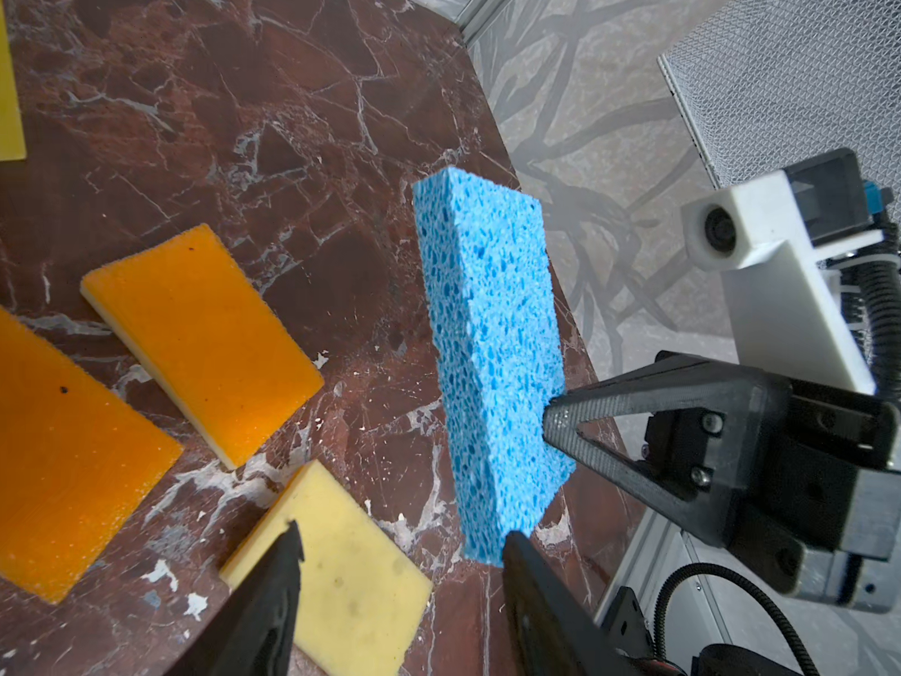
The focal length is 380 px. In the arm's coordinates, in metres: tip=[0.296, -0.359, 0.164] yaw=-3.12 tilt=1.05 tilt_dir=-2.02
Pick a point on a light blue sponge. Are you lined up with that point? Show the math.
Light blue sponge: at (480, 221)
Spot straight below the gripper: (219, 536)
Error right in the picture ≈ 0.021 m
Error up in the picture ≈ 0.096 m
Picture right, in the arm's axes = (cos(yaw), sin(yaw)) = (cos(-3.12), sin(-3.12)) = (-1.000, -0.022)
Picture up, in the arm's axes = (-sin(yaw), cos(yaw)) = (0.022, -1.000)
Move = error right * picture right + error up * picture up = 0.021 * (-1.000, -0.022) + 0.096 * (0.022, -1.000) = (-0.019, -0.096) m
New position = tip + move = (0.296, -0.359) + (-0.019, -0.096) = (0.277, -0.455) m
Length of the move = sqrt((-0.019)^2 + (-0.096)^2) = 0.098 m
Lined up (within 0.02 m)? 0.098 >= 0.02, so no
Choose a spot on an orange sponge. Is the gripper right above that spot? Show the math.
Orange sponge: at (175, 299)
Spot straight below the gripper: (219, 536)
Error right in the picture ≈ -0.048 m
Error up in the picture ≈ 0.109 m
Picture right, in the arm's axes = (cos(yaw), sin(yaw)) = (cos(-3.12), sin(-3.12)) = (-1.000, -0.022)
Picture up, in the arm's axes = (-sin(yaw), cos(yaw)) = (0.022, -1.000)
Move = error right * picture right + error up * picture up = -0.048 * (-1.000, -0.022) + 0.109 * (0.022, -1.000) = (0.050, -0.108) m
New position = tip + move = (0.296, -0.359) + (0.050, -0.108) = (0.346, -0.467) m
Length of the move = sqrt(0.050^2 + (-0.108)^2) = 0.119 m
Lined up (within 0.02 m)? 0.119 >= 0.02, so no
